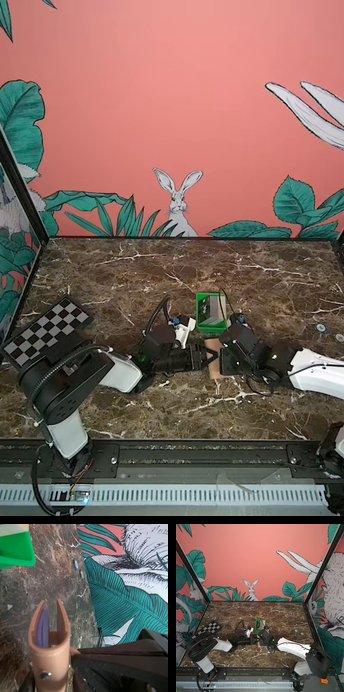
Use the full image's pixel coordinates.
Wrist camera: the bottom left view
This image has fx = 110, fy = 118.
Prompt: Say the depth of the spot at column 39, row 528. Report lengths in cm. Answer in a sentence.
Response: Measured from the camera, the spot at column 39, row 528 is 21.5 centimetres away.

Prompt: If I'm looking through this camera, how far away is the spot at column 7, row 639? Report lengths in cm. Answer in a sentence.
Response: By my estimate, the spot at column 7, row 639 is 11.2 centimetres from the camera.

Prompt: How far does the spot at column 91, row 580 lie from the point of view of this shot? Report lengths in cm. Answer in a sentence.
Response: The depth of the spot at column 91, row 580 is 64.0 centimetres.

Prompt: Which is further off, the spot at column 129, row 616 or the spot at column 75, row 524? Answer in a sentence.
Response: From the camera's viewpoint, the farther of the spot at column 129, row 616 and the spot at column 75, row 524 is the spot at column 129, row 616.

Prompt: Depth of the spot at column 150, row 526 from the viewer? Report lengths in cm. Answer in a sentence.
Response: The distance between the lens and the spot at column 150, row 526 is 54.5 centimetres.

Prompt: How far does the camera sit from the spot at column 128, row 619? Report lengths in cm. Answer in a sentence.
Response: From the lens, the spot at column 128, row 619 is about 64.9 centimetres away.

